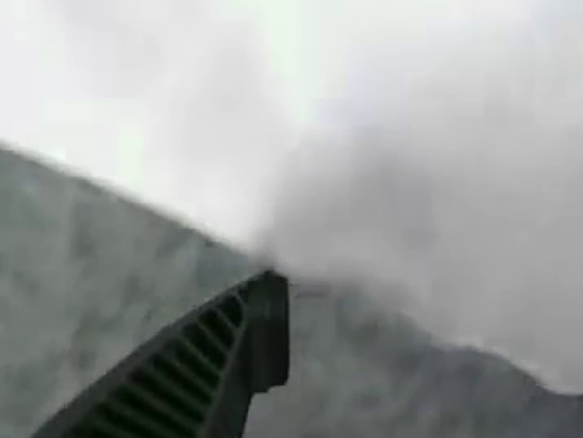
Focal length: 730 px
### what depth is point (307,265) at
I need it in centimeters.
14.8

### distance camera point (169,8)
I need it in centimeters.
12.2

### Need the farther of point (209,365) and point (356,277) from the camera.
point (356,277)

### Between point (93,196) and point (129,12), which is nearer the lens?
point (129,12)

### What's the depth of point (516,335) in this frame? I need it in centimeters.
15.1

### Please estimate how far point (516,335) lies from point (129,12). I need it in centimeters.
9.8

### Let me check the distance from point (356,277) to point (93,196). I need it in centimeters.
5.4

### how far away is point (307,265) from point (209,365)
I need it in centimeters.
4.4

